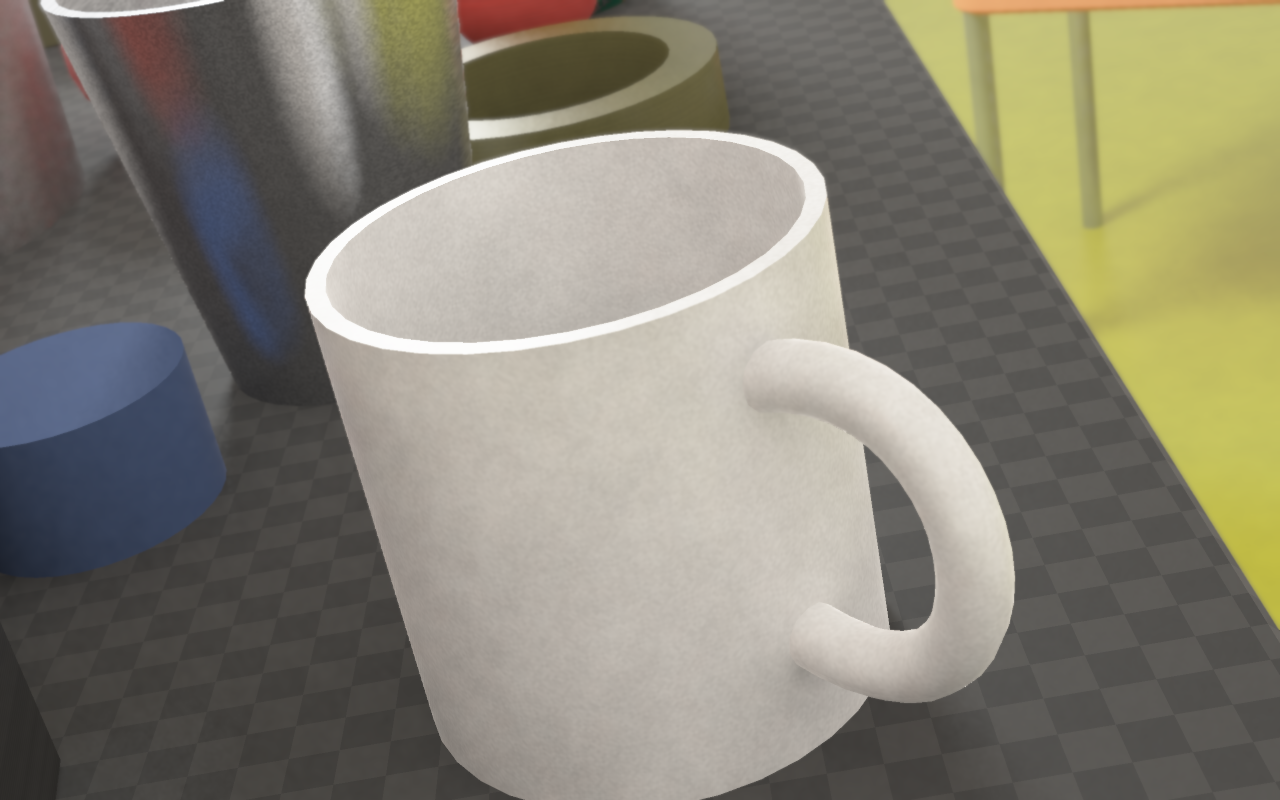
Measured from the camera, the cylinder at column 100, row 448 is 34.1 centimeters away.
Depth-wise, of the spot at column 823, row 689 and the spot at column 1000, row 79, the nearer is the spot at column 823, row 689.
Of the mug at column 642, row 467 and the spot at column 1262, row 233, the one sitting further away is the spot at column 1262, row 233.
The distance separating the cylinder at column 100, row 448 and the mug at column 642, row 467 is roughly 15.4 centimeters.
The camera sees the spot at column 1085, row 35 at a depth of 225.0 centimeters.
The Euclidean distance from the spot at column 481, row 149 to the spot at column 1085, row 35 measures 192.8 centimeters.
